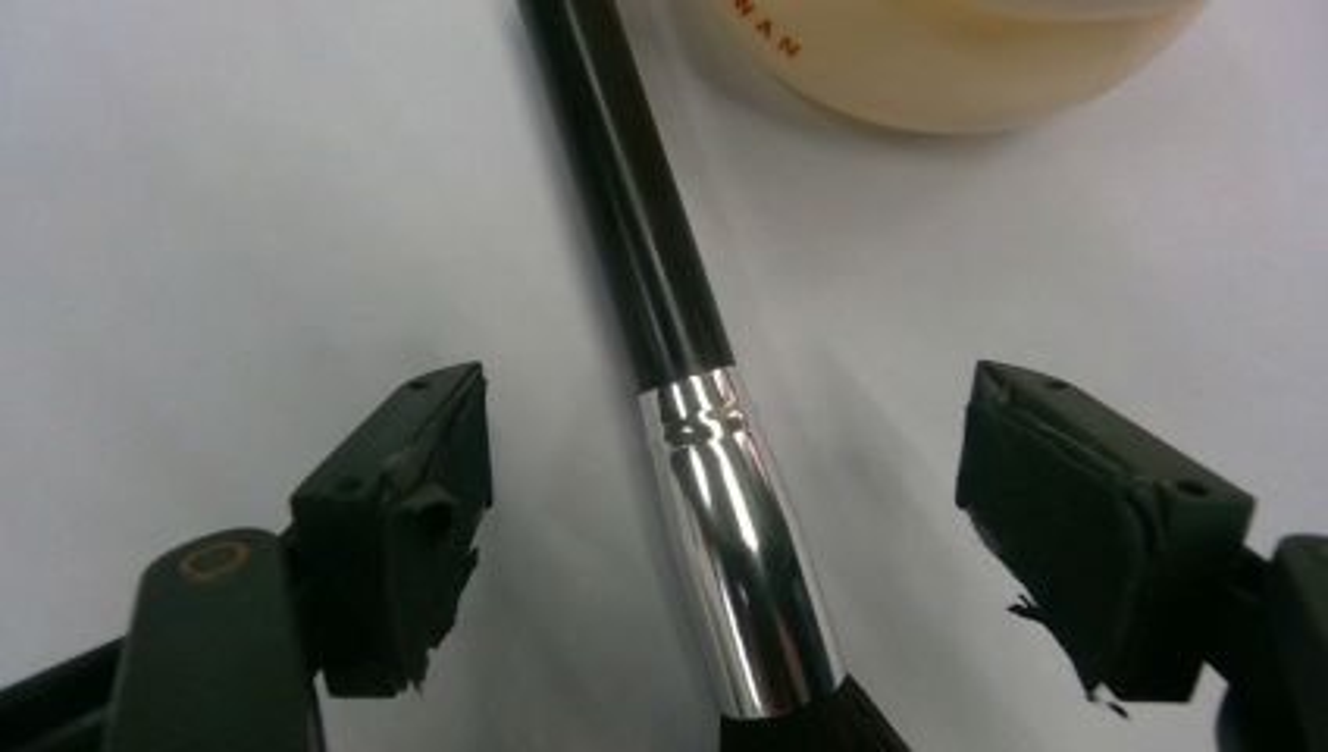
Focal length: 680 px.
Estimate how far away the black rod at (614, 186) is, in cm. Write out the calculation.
Real span: about 1.4 cm
Opposite edges: (583, 196), (670, 169)
Span in the image = sqrt((670 - 583)^2 + (196 - 169)^2) = 91 px
Depth = focal length * real span / span in the image = 680 * 1.4 / 91 = 10.5 cm
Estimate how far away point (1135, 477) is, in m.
0.067
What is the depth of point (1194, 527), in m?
0.063
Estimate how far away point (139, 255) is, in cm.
11.6
